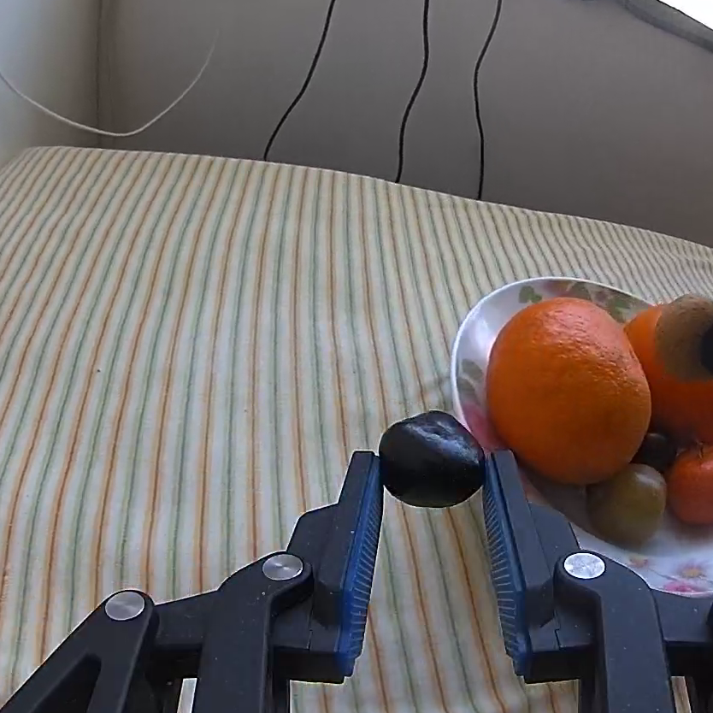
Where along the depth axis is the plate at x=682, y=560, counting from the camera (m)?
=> approx. 0.179 m
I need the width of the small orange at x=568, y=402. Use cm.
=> approx. 5.8 cm
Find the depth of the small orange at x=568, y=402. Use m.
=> approx. 0.176 m
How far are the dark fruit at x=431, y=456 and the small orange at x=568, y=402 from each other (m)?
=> approx. 0.075 m
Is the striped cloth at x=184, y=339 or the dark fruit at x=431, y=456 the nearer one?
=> the dark fruit
